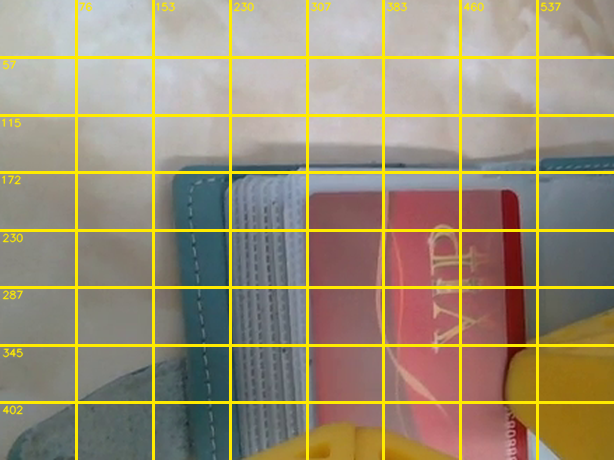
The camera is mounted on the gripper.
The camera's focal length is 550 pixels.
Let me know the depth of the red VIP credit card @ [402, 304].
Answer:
about 122 mm
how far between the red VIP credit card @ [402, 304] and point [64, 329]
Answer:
about 71 mm
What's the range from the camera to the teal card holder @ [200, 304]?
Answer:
about 120 mm
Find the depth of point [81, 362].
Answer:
about 116 mm
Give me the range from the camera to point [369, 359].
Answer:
about 120 mm
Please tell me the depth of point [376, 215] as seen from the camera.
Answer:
about 122 mm
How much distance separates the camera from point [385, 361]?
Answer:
about 121 mm
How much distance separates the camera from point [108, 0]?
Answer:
about 126 mm
